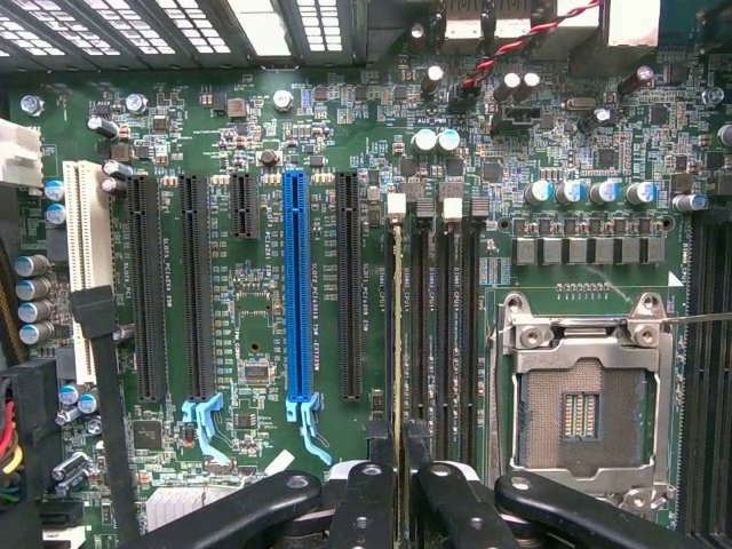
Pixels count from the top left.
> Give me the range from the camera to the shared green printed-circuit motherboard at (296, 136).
7.1in
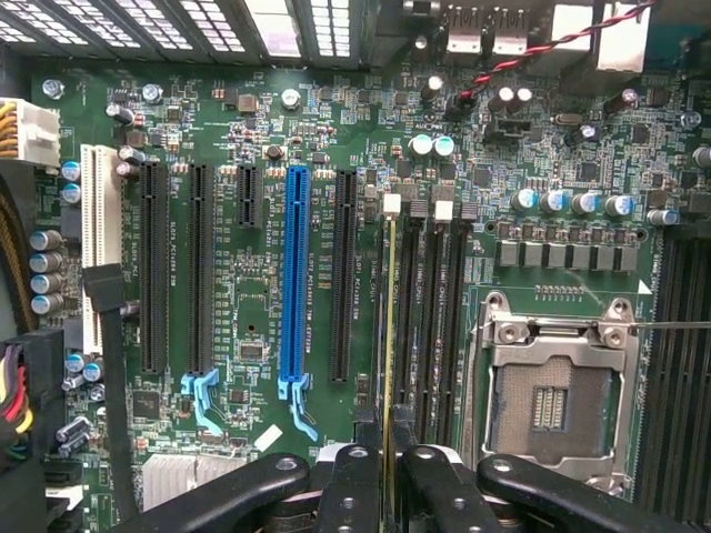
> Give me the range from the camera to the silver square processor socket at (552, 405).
7.8in
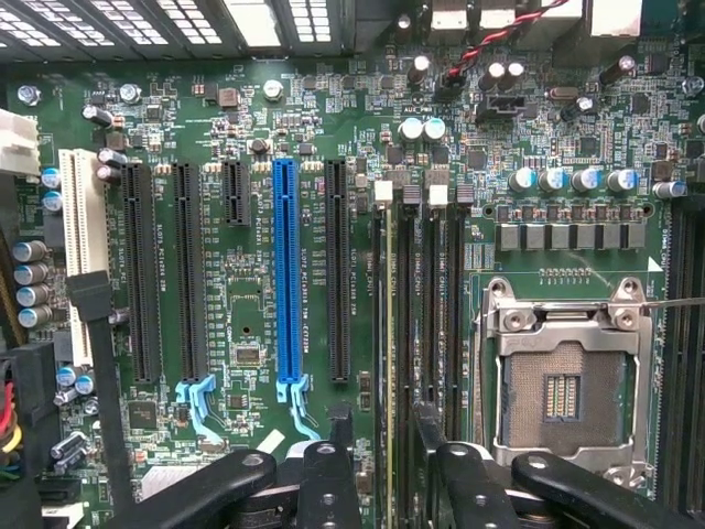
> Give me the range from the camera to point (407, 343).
7.3in
